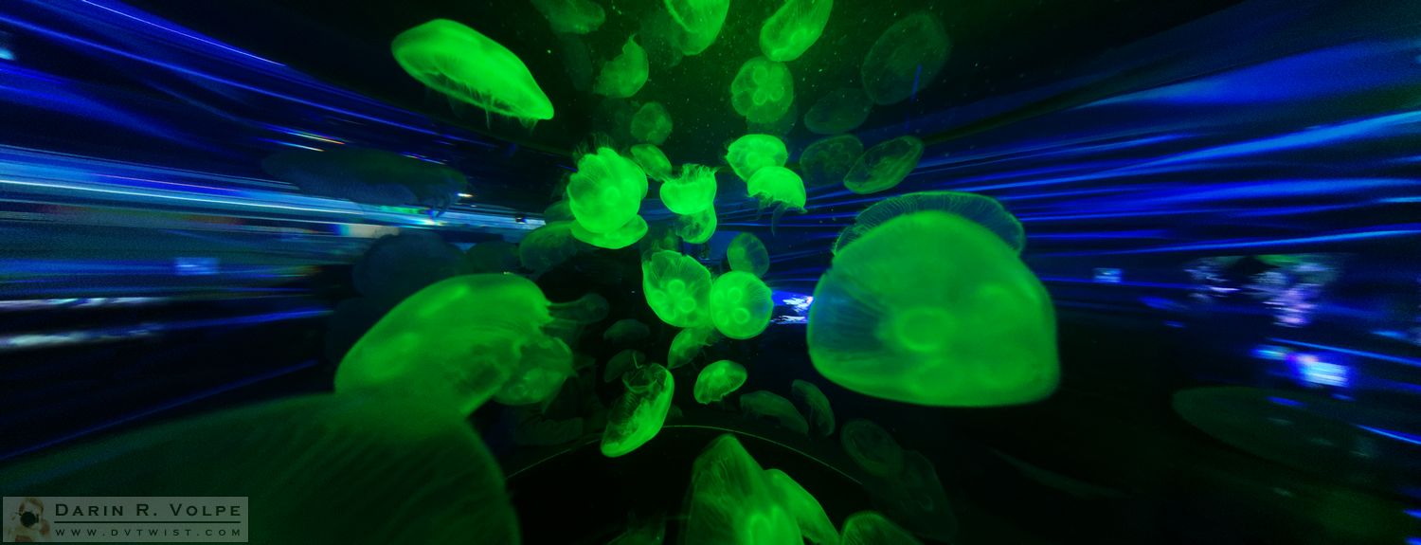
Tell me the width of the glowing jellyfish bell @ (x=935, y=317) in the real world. ~19 cm
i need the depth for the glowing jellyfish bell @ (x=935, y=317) ~36 cm
